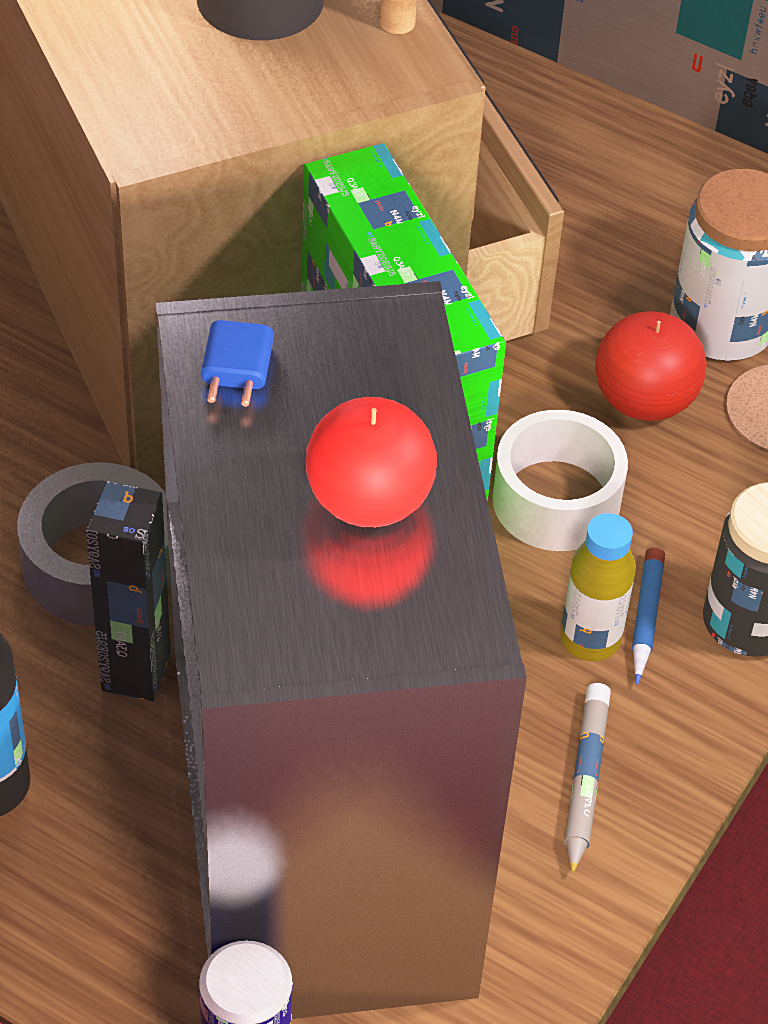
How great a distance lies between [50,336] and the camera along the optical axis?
1.839m

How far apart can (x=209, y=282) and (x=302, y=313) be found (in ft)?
0.830

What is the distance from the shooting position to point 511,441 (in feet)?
5.666

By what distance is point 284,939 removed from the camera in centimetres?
140.5

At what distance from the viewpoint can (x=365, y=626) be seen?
4.067 feet

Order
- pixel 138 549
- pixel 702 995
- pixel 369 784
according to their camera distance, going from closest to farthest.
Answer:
pixel 369 784, pixel 138 549, pixel 702 995

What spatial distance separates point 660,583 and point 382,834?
1.448 ft

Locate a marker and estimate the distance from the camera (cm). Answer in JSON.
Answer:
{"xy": [587, 772], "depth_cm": 158.9}

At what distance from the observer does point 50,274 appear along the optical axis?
1.814 metres

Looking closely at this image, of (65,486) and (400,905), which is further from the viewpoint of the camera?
(65,486)

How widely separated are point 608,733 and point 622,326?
325 mm

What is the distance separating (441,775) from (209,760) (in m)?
0.131

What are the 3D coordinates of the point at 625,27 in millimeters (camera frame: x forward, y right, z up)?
(1991, 202, 406)

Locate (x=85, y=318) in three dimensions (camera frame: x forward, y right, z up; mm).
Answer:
(1733, -218, 141)

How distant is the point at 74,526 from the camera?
172.1cm

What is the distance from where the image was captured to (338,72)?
5.225ft

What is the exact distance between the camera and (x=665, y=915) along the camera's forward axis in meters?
1.545

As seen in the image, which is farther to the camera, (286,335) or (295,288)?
(295,288)
